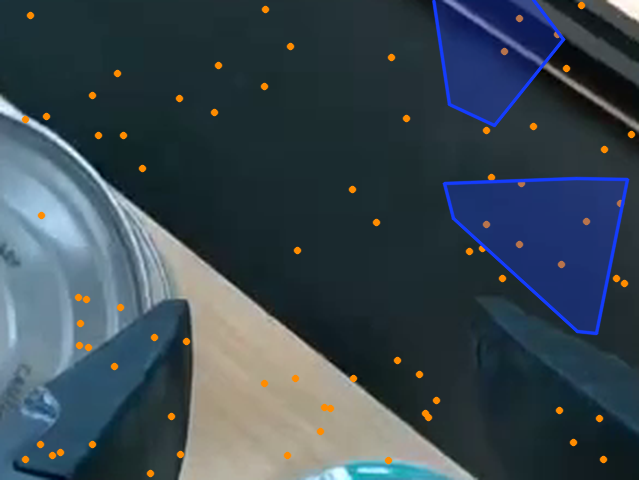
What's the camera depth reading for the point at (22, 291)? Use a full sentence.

Along the camera's viewing axis, the point at (22, 291) is 5.5 in out.

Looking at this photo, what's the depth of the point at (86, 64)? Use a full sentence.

In camera coordinates, the point at (86, 64) has a depth of 9.2 in.

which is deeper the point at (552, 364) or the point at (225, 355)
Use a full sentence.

Depth comparison of the point at (552, 364) and the point at (225, 355): the farther is the point at (225, 355).

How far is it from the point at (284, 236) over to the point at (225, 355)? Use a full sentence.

Between the point at (284, 236) and the point at (225, 355), the distance is 2.3 in.

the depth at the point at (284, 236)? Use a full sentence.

The point at (284, 236) is at a depth of 9.0 in.

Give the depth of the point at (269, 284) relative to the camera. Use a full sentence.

The photo places the point at (269, 284) at a depth of 8.9 in.

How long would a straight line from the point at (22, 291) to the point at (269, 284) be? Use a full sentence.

The straight-line distance between the point at (22, 291) and the point at (269, 284) is 3.8 in.

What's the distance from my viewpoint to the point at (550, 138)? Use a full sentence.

The z-distance from the camera to the point at (550, 138) is 9.5 in.

